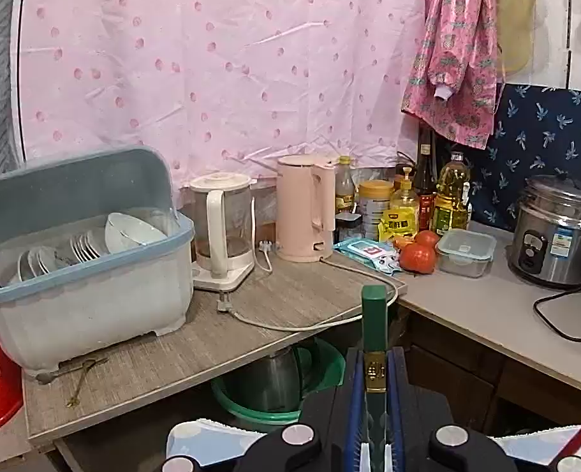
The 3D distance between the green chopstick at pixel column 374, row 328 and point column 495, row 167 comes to 129.4 centimeters.
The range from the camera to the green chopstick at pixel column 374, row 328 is 10.9 centimeters.
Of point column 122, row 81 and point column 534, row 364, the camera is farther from point column 122, row 81.
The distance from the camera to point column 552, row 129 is 96.3 centimeters.
